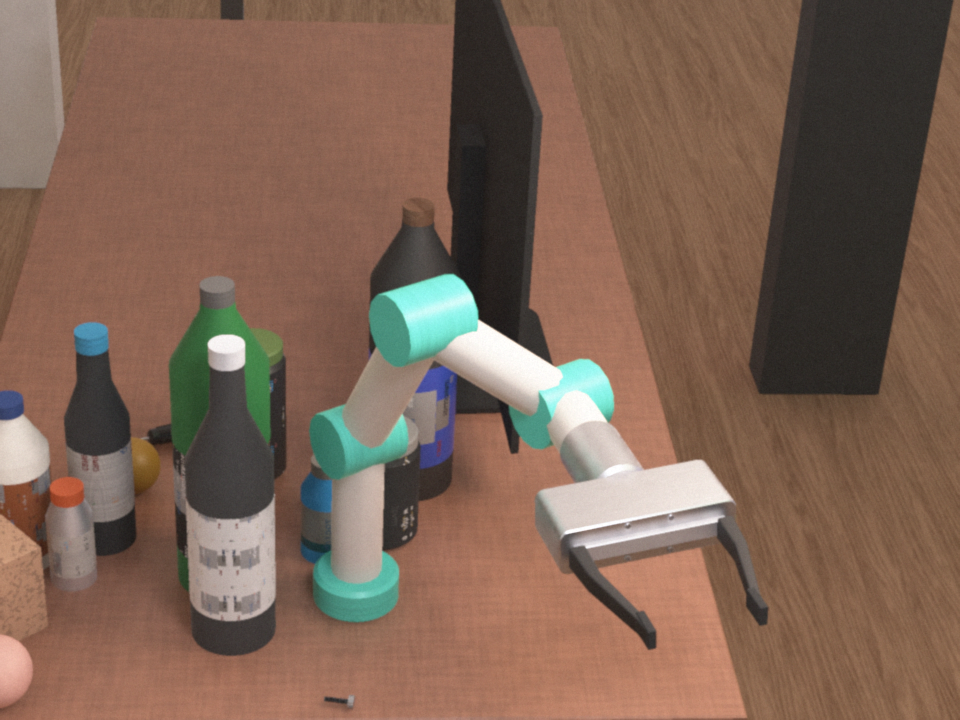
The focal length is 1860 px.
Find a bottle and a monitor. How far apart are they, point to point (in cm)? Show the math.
Bottle: pixel (230, 515), depth ~ 157.4 cm
Monitor: pixel (494, 186), depth ~ 189.1 cm
Offset in the image plane ~ 38.2 cm
Depth offset = 189.1 - 157.4 = 31.7 cm
Total distance = sqrt(offset in the image plane**2 + depth offset**2) = sqrt(38.2**2 + 31.7**2) = 49.6 cm
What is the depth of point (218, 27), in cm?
293.0
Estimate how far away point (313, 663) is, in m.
1.651
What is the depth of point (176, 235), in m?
2.328
